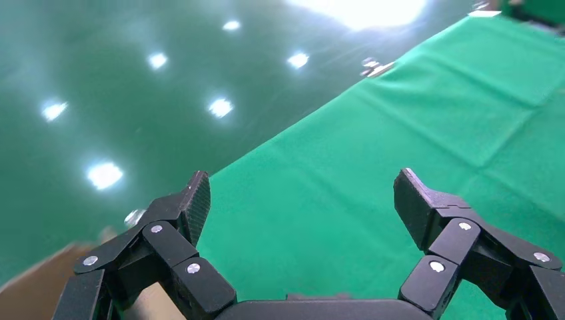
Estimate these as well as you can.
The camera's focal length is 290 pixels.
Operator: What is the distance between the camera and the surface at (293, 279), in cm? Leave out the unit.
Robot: 44.0
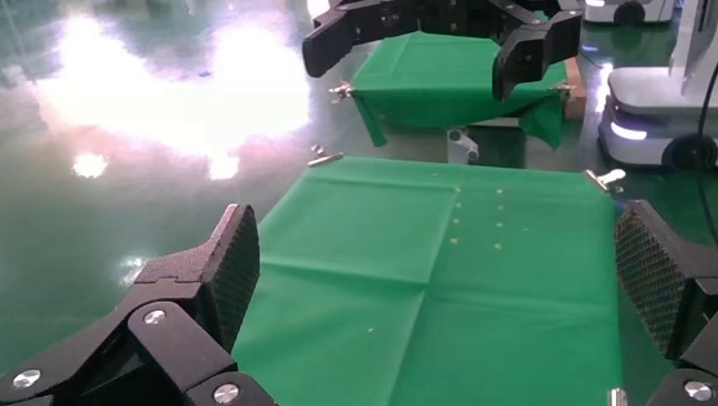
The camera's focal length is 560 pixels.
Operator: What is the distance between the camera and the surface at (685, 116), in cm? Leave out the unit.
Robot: 190.6
